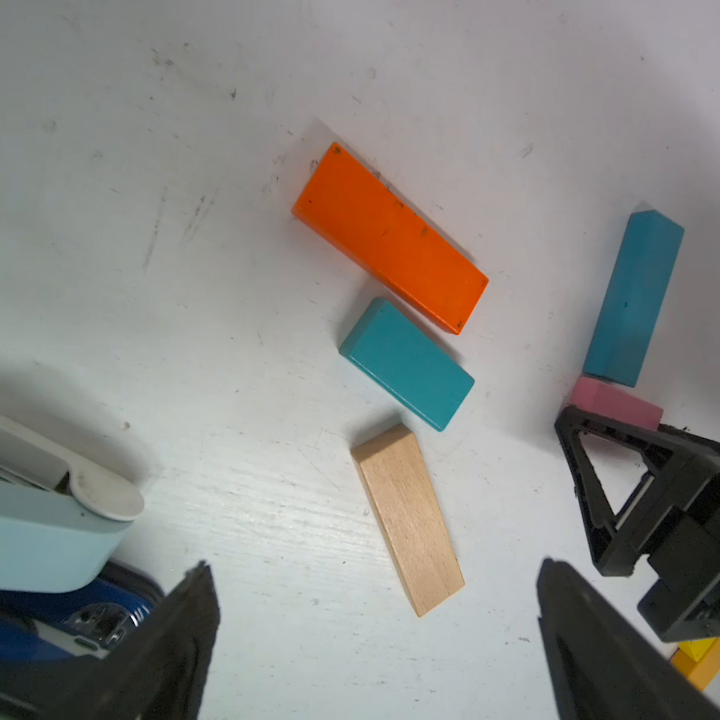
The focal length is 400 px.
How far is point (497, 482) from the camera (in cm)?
22.8
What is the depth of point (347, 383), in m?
0.187
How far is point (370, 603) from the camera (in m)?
0.210
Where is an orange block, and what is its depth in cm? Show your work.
Position in the image: (345, 206)
Opposite edges: (312, 176), (477, 302)
Span in the image = sqrt((477 - 312)^2 + (302 - 176)^2) = 208 px
Physical span ≈ 8.8 cm
Depth = focal length * physical span / span in the image = 400 * 8.8 / 208 = 16.9 cm
